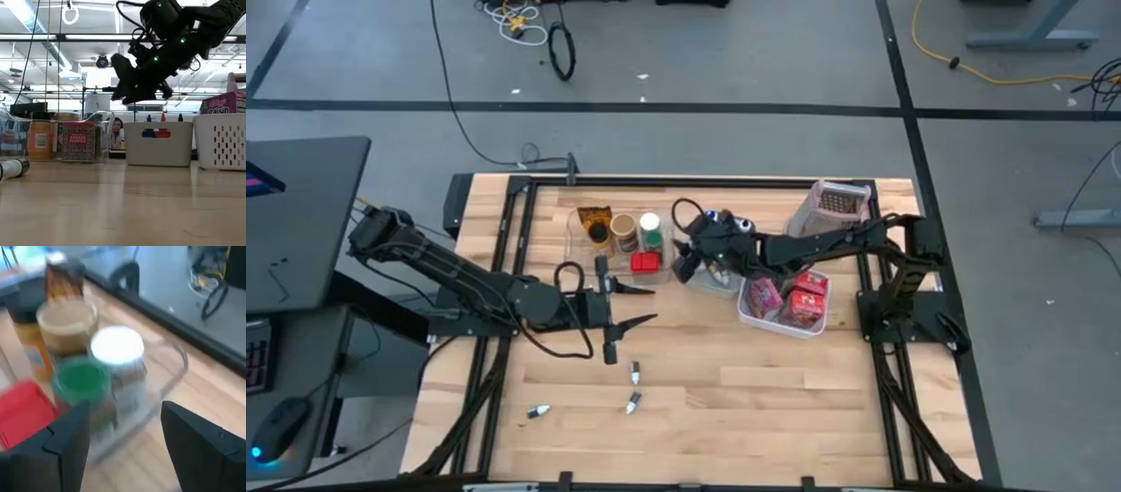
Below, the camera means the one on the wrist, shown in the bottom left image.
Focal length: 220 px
The red box @ <20, 412> is located 106 mm from the end effector's fingertips.
To point straight at the orange packet @ <63, 280>, the robot's hand shifts in its camera picture up.
Of the two candidates, the white-lidded jar @ <117, 346> and the tan-lidded jar @ <64, 320>, the one nearest the TCP is the white-lidded jar.
From the hand's current position, the orange packet @ <63, 280> is to the left.
